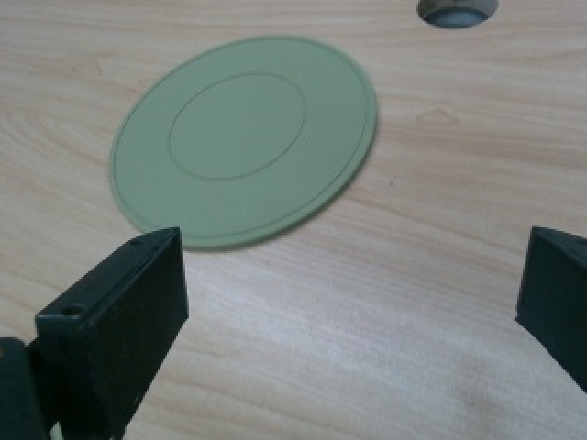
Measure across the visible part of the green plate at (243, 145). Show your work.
True size ≈ 15.9 cm
Edge pixels: (118, 204), (367, 80)
Size in pixels = √((367 − 118)² + (204 − 80)²) = 278 px
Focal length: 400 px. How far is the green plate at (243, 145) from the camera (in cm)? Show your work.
Depth = focal length × true size / size in pixels = 400 × 15.9 / 278 = 22.9 cm
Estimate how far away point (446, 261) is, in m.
0.172
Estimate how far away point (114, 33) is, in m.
0.318
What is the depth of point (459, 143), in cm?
20.1
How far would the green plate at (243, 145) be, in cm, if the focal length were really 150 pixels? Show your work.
Depth = focal length × true size / size in pixels = 150 × 15.9 / 278 = 8.6 cm
